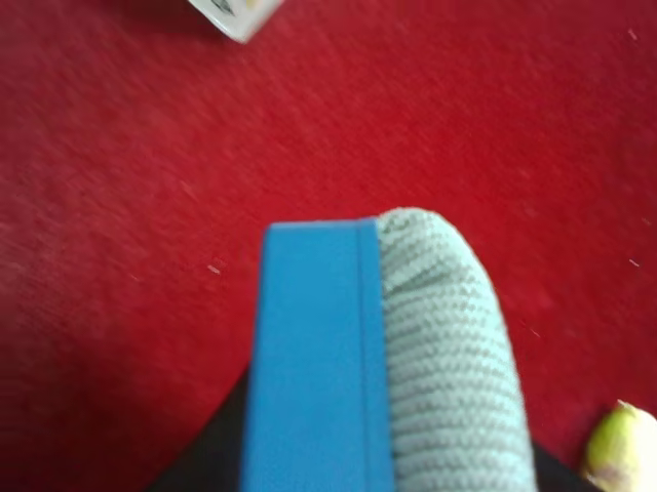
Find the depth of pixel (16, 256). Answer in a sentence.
Relative to the camera, pixel (16, 256) sits at a depth of 15.7 cm.
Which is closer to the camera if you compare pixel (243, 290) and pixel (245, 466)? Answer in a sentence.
Of pixel (245, 466) and pixel (243, 290), the one nearer the lens is pixel (245, 466).
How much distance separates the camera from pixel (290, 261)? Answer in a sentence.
The distance from the camera to pixel (290, 261) comes out to 8.4 cm.
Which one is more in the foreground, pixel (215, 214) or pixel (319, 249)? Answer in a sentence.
In the depth comparison of pixel (215, 214) and pixel (319, 249), the closer one is pixel (319, 249).
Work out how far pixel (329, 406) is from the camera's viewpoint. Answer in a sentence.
The range from the camera to pixel (329, 406) is 7.3 cm.
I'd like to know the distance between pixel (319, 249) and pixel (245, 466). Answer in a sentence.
The Euclidean distance from pixel (319, 249) to pixel (245, 466) measures 3.0 cm.
